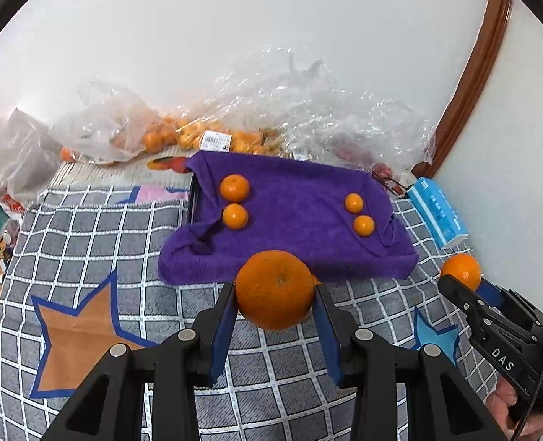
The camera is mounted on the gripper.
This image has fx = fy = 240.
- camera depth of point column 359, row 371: 62 mm
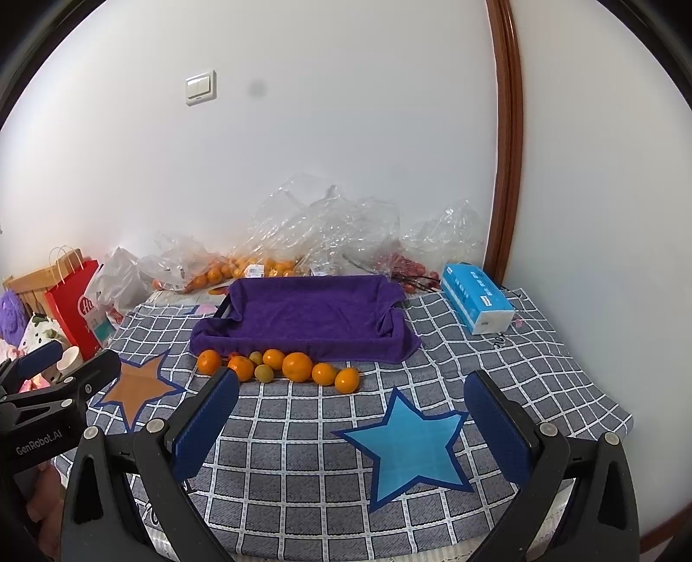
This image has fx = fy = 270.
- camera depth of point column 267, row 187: 604 mm
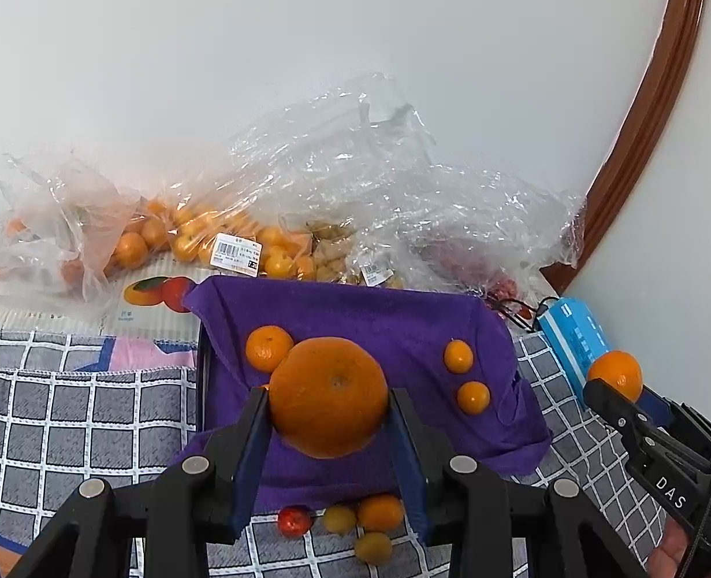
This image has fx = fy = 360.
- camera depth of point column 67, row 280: 252 mm
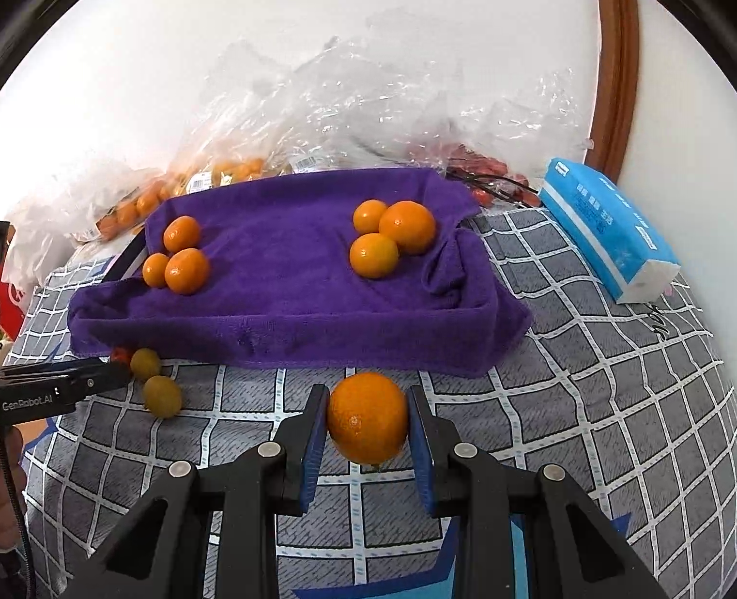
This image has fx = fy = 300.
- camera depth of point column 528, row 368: 157 mm
